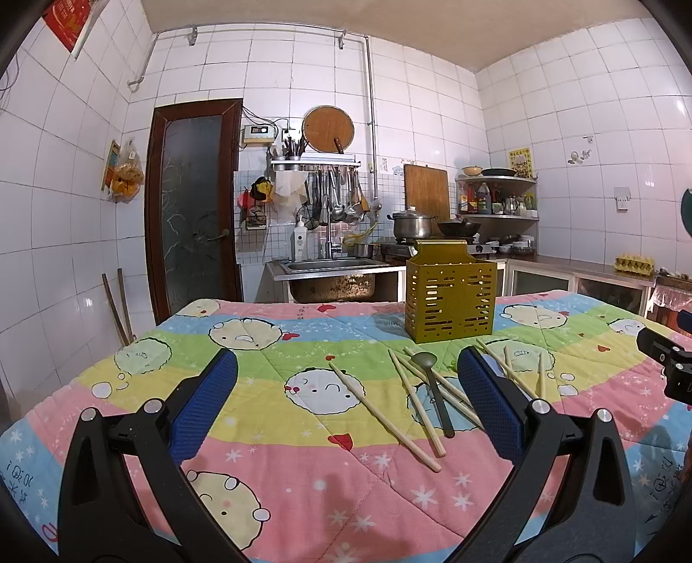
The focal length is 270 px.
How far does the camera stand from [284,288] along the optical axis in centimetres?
118.4

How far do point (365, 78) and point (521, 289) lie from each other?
1.964 meters

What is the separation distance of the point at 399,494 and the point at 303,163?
1706 mm

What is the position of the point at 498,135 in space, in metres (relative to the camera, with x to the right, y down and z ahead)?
(1.505, -1.377, 2.057)

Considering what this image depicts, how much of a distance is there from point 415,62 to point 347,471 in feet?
9.030

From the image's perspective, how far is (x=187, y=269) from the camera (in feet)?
4.986

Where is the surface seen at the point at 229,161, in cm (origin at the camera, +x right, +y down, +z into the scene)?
(-75.2, -73.1, 149.2)

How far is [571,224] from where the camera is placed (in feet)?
4.975

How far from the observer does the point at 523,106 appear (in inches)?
65.62

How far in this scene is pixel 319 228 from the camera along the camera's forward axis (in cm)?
171.1

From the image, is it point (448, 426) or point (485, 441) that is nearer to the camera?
point (485, 441)

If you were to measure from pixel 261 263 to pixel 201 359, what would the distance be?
1380 mm

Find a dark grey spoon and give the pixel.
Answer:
(434,390)

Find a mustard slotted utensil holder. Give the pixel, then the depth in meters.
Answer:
(450, 294), 0.413 meters

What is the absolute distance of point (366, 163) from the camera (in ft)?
5.897

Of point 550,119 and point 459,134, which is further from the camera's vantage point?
point 459,134

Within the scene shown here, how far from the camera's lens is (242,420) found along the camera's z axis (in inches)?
9.02

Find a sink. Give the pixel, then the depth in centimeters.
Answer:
(328, 277), 127.8 centimeters

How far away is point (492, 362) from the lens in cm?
31.7

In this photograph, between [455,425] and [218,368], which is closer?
[218,368]

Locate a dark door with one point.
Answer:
(190, 207)
